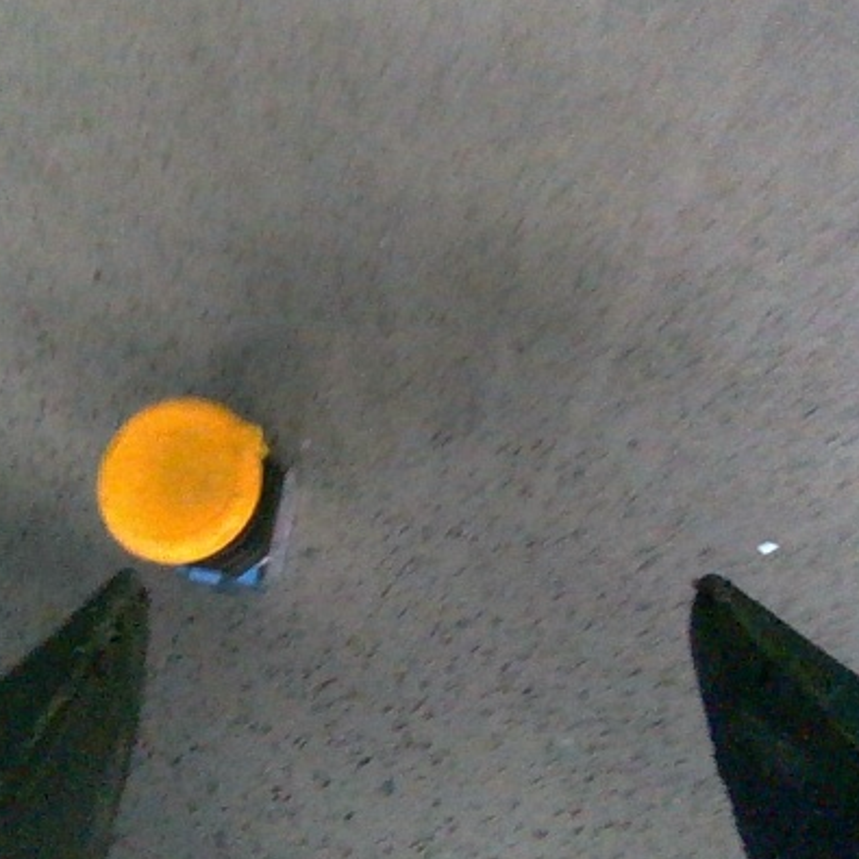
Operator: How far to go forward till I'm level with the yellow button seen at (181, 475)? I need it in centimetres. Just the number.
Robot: 7.8
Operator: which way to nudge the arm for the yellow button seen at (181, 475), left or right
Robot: left
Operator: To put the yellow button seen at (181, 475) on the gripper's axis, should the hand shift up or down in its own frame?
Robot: down
